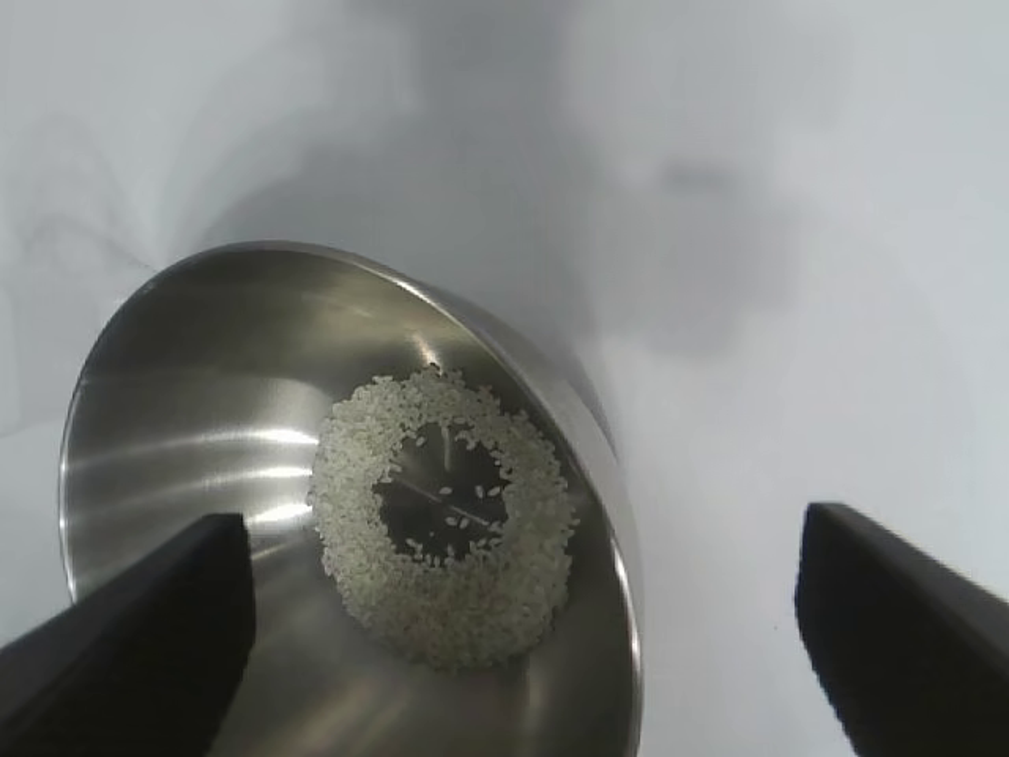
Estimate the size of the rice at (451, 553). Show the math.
Actual span ≈ 10.5 cm
Endpoints: (409, 377), (479, 665)
Span in the image = √((479 − 409)² + (665 − 377)²) = 296 px
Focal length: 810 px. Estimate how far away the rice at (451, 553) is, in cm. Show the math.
Distance = focal length × actual span / span in the image = 810 × 10.5 / 296 = 28.7 cm
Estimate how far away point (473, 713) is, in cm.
27.4
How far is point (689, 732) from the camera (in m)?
0.269
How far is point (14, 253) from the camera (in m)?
0.375
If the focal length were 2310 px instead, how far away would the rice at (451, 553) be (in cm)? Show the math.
Distance = focal length × actual span / span in the image = 2310 × 10.5 / 296 = 81.9 cm
